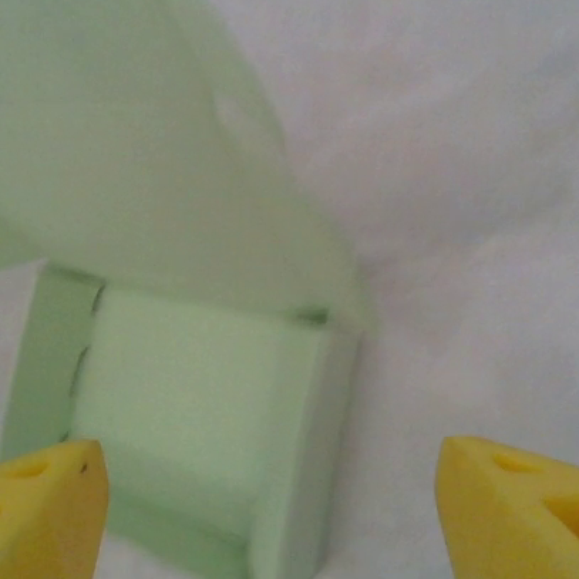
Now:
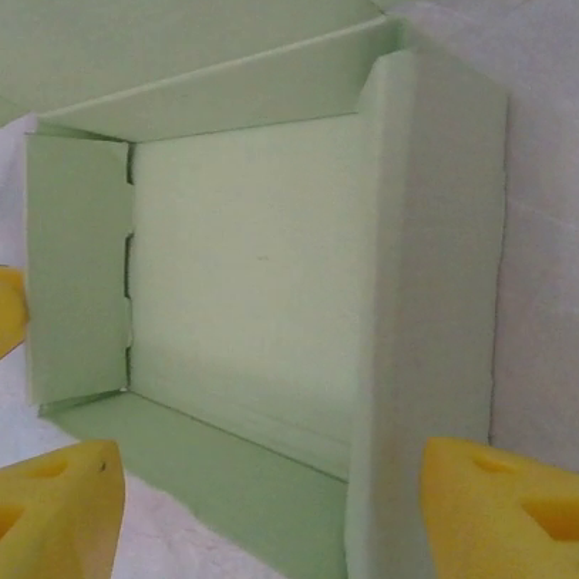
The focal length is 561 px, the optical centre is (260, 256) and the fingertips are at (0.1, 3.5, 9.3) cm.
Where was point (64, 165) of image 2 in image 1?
[59, 293]
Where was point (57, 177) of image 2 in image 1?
[52, 301]
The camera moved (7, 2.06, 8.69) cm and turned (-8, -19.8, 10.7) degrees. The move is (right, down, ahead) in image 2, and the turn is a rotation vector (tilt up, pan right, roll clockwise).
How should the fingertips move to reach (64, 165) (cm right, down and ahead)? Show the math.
In image 1: (59, 293)
Lens distortion: small
With the camera's turn undone = (59, 293) rotated by (8, 19.8, -10.7) degrees = (263, 231)
Disparity in x = 263 − 64 = 199 px
Pixels from centre = 263 − 260 = 3 px
Depth = (focal length × move right − pixels from centre × move ahead) ÷ disparity = (561 × 7 − 3 × 8.69) ÷ 199 = (3927 − 26.07) ÷ 199 = 3900.93 ÷ 199 = 19.6 cm
Right of the camera = (x − centre x) × depth ÷ focal length = (64 − 260) × 19.6 ÷ 561 = -6.8 cm
Down from the camera = (y − centre y) × depth ÷ focal length = (165 − 256) × 19.6 ÷ 561 = -3.2 cm
From the fingertips = (right, down, depth) − fingertips = (-6.8, -3.2, 19.6) − (0.1, 3.5, 9.3) = (-6.9, -6.7, 10.3) cm
If I closed now, would that point be between the fingertips? no
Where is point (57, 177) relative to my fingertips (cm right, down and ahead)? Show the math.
In image 1: (52, 301)
Lens distortion: small
With the camera's turn undone = (52, 301) rotated by (8, 19.8, -10.7) degrees = (258, 240)
Disparity in x = 258 − 57 = 201 px
Pixels from centre = 258 − 260 = -2 px
Depth = (focal length × move right − pixels from centre × move ahead) ÷ disparity = (561 × 7 − (-2) × 8.69) ÷ 201 = (3927 − (-17.38)) ÷ 201 = 3944.38 ÷ 201 = 19.6 cm
Right of the camera = (x − centre x) × depth ÷ focal length = (57 − 260) × 19.6 ÷ 561 = -7.1 cm
Down from the camera = (y − centre y) × depth ÷ focal length = (177 − 256) × 19.6 ÷ 561 = -2.8 cm
From the fingertips = (right, down, depth) − fingertips = (-7.1, -2.8, 19.6) − (0.1, 3.5, 9.3) = (-7.2, -6.3, 10.3) cm
If I closed now, would that point be between the fingertips? no
